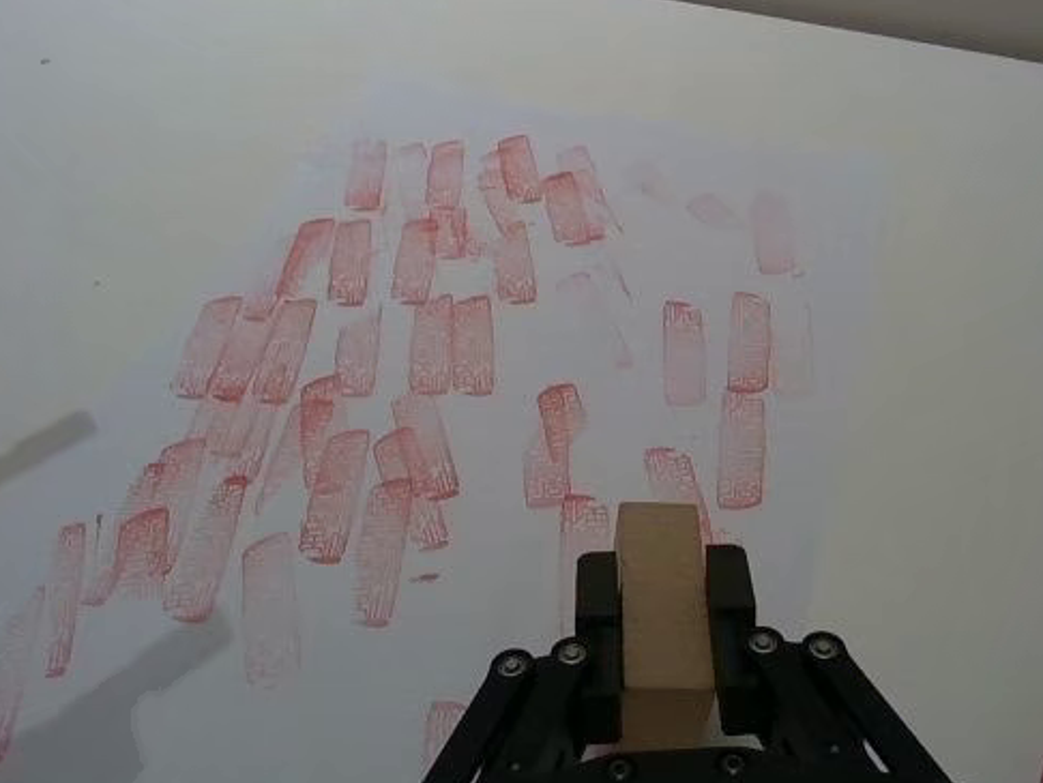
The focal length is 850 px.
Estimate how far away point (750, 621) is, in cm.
16.0
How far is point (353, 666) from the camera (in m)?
0.205
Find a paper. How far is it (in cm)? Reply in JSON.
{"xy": [505, 322], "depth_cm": 27.5}
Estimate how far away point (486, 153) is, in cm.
32.8
